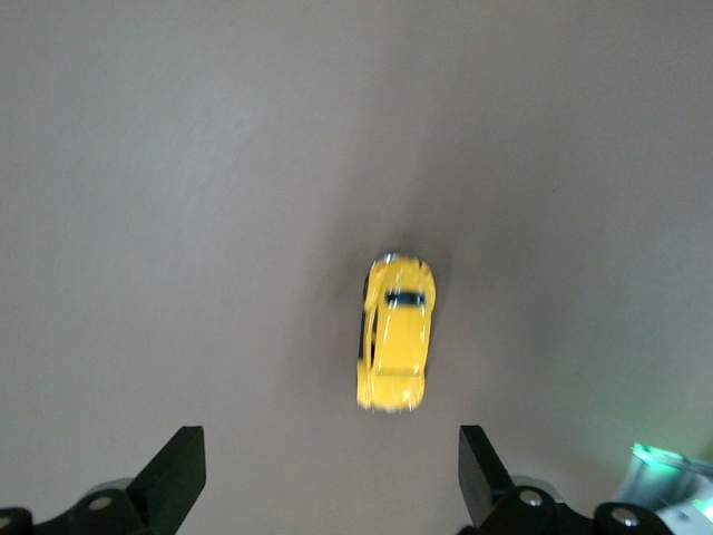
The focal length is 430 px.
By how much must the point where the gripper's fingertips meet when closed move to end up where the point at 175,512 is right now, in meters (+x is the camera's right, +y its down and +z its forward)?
(-0.045, 0.009, -0.037)

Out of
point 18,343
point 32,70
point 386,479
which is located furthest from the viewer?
point 386,479

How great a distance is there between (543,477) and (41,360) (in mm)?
380

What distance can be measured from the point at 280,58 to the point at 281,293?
0.146 metres

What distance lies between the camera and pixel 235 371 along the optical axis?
298 millimetres

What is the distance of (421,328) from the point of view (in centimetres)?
26.7

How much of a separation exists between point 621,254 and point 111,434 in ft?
1.258

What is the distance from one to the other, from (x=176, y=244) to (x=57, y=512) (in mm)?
215

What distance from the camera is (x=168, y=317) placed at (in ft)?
0.932

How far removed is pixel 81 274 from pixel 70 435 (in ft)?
0.377

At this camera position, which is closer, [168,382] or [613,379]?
[168,382]

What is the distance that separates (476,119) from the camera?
278mm

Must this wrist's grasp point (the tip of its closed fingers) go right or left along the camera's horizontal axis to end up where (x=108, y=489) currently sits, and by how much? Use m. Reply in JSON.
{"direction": "left", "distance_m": 0.054}

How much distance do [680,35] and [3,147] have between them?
0.427 metres

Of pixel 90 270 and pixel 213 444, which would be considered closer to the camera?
pixel 90 270

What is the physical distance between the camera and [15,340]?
276mm

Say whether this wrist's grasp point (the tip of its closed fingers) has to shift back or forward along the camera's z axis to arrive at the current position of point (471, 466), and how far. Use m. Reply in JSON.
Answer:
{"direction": "back", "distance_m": 0.033}

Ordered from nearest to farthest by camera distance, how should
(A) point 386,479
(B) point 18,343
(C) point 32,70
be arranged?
(C) point 32,70, (B) point 18,343, (A) point 386,479

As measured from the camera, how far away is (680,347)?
33.6cm

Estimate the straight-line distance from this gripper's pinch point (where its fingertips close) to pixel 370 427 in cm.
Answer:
16.5

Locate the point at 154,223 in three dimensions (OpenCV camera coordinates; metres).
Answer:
(-0.129, -0.031, 0.270)

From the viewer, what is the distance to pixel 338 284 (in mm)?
292

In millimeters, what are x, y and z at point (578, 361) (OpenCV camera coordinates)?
(167, 68, 328)

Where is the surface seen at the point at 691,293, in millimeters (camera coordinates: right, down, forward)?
(252, 16, 326)

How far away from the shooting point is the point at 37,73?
0.801 feet

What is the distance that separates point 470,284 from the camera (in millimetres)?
303
